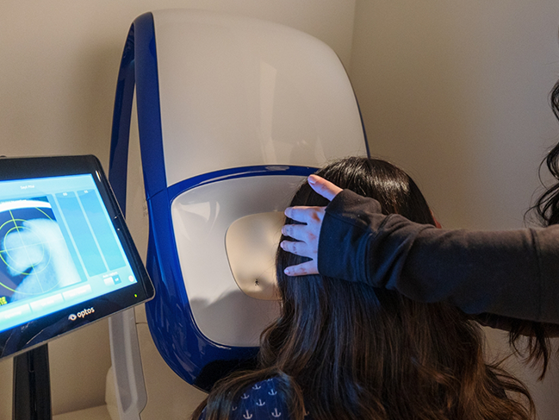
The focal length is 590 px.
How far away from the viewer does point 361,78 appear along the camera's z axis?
1707 millimetres

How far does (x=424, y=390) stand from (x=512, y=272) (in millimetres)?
247

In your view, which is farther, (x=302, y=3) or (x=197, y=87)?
(x=302, y=3)

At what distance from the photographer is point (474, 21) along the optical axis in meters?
1.32

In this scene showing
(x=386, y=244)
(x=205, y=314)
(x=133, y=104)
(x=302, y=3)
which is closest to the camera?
(x=386, y=244)

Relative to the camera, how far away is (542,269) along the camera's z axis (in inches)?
24.8

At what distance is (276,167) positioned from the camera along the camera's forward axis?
110cm

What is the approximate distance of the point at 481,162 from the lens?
4.34 ft

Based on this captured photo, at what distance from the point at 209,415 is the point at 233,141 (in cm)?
48

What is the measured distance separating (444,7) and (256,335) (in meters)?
0.92

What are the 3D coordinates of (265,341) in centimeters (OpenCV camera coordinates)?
(-2, 20, 90)

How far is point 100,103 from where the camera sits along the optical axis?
1.36 meters

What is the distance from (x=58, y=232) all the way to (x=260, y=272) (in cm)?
35

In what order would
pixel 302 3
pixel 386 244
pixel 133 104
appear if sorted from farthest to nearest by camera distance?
pixel 302 3 > pixel 133 104 > pixel 386 244

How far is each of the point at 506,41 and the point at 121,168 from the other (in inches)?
33.6

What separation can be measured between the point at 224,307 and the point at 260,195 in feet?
0.68

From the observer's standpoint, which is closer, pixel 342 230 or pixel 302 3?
pixel 342 230

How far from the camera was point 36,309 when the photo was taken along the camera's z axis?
76 cm

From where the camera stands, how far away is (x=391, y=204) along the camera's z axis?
32.2 inches

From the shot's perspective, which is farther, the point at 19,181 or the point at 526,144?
the point at 526,144

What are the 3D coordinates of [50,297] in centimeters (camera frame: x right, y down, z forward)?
(-29, 11, 78)

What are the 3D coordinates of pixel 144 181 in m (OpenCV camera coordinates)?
(-0.23, -0.05, 1.04)

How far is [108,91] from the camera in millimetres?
1363
